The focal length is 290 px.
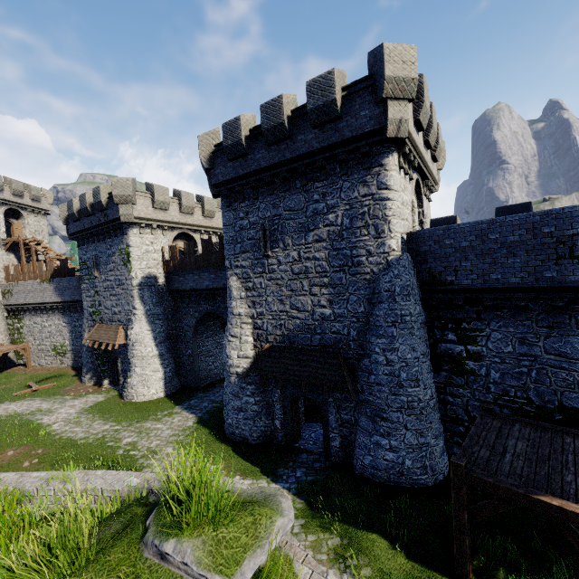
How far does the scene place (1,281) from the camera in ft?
115

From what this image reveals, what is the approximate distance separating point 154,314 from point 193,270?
4.97m

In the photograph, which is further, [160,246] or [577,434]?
[160,246]

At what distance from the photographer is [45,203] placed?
41.3 meters

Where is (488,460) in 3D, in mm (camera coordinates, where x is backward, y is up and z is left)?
(-7902, -4680, -5421)

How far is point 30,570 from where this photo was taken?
3869 millimetres

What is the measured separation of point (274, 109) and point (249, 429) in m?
16.2

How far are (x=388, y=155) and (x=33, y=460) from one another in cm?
2310

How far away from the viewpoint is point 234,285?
16.5 metres

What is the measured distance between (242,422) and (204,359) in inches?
405

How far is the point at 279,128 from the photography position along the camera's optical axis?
13219 millimetres

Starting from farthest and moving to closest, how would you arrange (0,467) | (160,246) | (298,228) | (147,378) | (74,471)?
1. (160,246)
2. (147,378)
3. (0,467)
4. (298,228)
5. (74,471)

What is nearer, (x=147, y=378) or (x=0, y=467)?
(x=0, y=467)

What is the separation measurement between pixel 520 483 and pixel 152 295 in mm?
24117

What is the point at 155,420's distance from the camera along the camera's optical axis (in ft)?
63.2

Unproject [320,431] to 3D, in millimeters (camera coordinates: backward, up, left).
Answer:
(-16469, -8054, -1776)

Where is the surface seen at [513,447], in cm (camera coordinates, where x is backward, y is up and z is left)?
(-839, -458, -649)

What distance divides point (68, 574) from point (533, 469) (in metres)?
9.85

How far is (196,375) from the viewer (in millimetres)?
24219

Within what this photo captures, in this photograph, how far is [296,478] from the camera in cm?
1268

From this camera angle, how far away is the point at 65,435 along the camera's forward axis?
18.0 metres

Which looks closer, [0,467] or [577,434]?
[577,434]

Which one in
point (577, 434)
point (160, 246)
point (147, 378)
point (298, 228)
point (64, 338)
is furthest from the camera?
point (64, 338)
